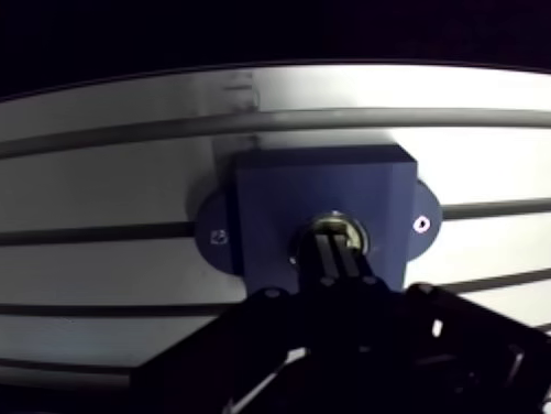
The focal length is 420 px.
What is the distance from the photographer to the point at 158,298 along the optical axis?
21.7cm

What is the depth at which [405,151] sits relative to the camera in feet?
0.59

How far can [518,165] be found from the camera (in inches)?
7.68

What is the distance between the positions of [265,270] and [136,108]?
0.09 metres

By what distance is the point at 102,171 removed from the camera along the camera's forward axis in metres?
0.18

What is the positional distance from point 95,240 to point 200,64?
10.3 centimetres

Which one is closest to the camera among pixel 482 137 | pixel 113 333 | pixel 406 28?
pixel 406 28

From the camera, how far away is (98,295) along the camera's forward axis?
214 mm

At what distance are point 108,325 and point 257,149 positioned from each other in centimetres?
13.5

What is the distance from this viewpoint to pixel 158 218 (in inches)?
7.75

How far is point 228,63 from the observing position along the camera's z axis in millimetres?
171

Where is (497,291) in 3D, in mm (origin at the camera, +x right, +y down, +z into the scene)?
(137, 51, 230)

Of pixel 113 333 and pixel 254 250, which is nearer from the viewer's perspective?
pixel 254 250

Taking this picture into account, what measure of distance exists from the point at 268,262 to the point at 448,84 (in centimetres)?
11.5

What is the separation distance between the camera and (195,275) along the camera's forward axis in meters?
0.21

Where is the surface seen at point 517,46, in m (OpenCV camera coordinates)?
(0.119, -0.078, 0.171)

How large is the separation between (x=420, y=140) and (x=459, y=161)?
0.03 meters

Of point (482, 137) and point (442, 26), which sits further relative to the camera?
point (482, 137)

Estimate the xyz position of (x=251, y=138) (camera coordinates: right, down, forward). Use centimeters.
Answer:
(-1.0, -3.0, 18.3)

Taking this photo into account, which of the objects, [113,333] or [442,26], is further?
[113,333]

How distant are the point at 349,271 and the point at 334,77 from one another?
0.269 ft

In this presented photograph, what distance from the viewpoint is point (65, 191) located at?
0.615ft

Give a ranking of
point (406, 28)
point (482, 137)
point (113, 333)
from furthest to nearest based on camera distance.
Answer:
point (113, 333)
point (482, 137)
point (406, 28)
